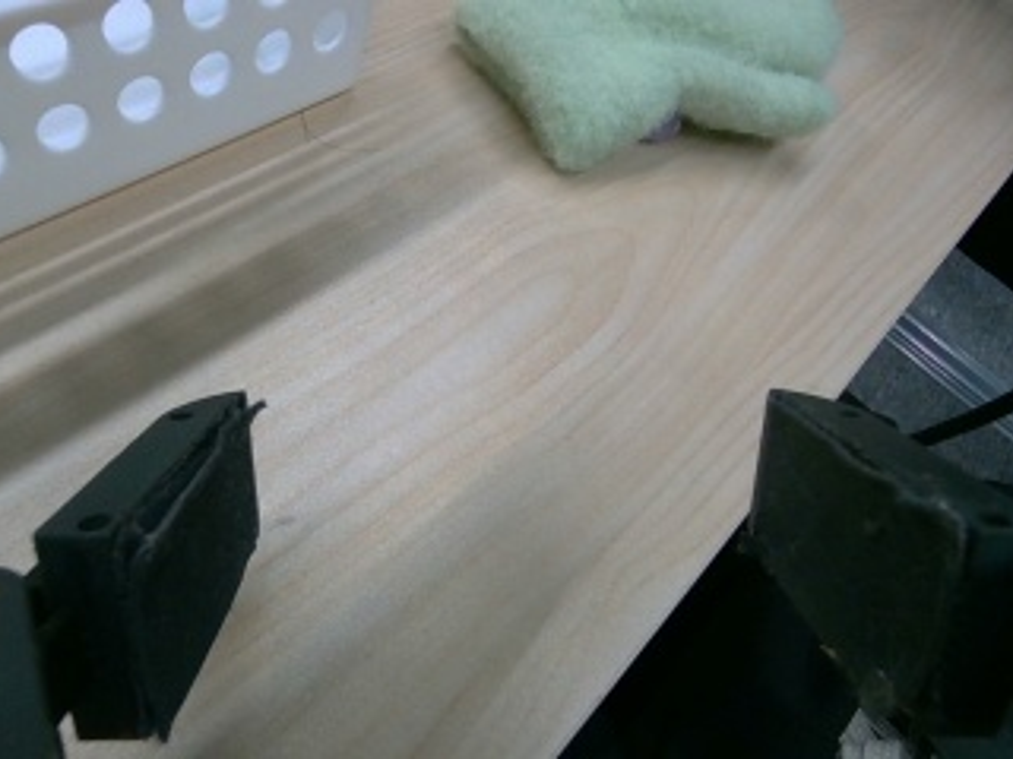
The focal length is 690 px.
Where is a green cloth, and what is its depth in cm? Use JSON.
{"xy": [603, 64], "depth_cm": 17.2}
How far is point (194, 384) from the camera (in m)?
0.125
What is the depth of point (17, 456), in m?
0.111
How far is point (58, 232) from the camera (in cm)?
13.3
